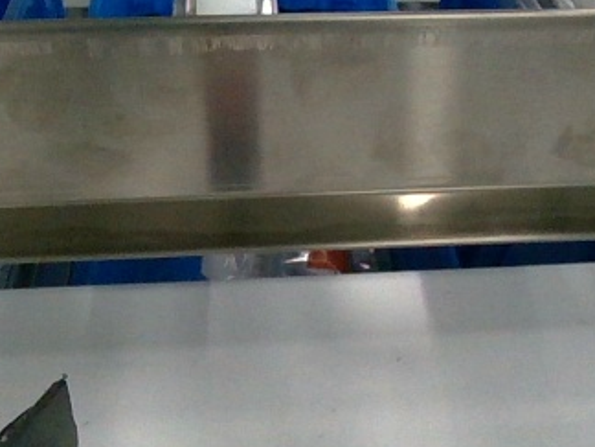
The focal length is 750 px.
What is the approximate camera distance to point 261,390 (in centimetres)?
33.0

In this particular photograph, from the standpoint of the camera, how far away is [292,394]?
0.329 meters

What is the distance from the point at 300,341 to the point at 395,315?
4.9cm

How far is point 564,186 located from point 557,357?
0.103 metres

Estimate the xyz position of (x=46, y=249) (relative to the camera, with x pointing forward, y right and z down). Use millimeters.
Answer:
(278, -93, 10)

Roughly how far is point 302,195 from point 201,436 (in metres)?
0.116

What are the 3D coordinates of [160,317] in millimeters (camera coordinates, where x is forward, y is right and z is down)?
(354, -65, 45)

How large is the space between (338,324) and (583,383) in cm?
11.6

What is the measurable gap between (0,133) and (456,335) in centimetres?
22.1

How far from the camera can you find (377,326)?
353mm

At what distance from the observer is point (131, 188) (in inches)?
9.80

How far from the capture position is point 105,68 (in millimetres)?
216

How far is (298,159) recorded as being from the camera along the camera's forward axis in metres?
0.246

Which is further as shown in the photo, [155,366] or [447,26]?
[155,366]

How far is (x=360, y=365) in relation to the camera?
13.35 inches

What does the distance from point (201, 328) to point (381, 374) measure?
3.41 inches

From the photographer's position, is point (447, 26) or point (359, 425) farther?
point (359, 425)

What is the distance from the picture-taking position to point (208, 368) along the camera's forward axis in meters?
0.336

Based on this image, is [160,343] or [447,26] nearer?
[447,26]

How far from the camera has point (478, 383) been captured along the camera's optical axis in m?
0.335

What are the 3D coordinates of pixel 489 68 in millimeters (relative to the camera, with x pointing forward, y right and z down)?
(226, 58, -46)
